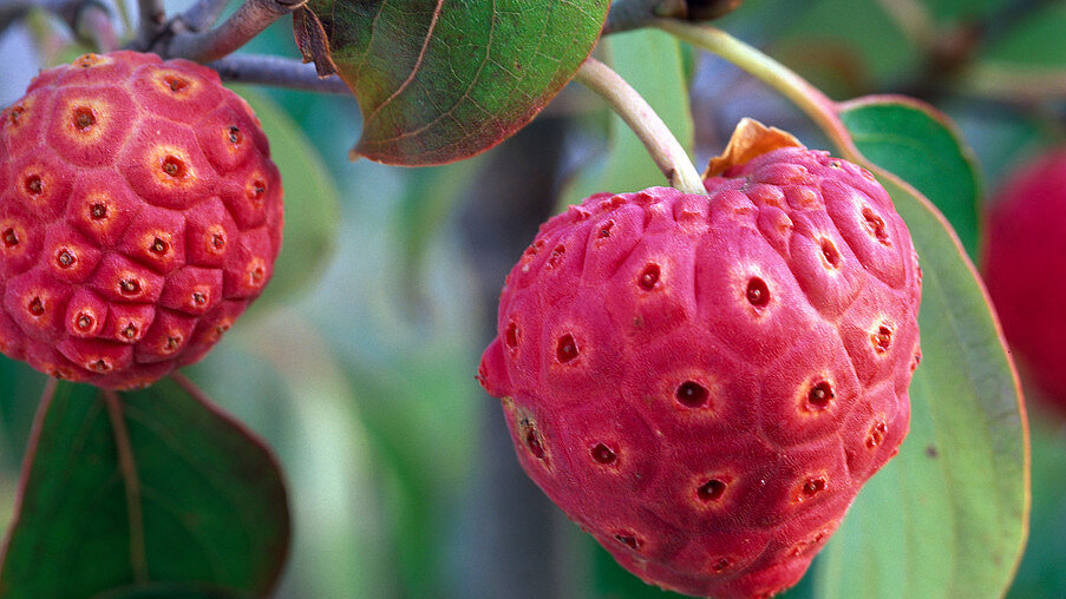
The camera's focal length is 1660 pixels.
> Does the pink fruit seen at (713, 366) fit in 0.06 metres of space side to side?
yes
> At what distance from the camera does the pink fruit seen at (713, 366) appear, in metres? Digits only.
0.090
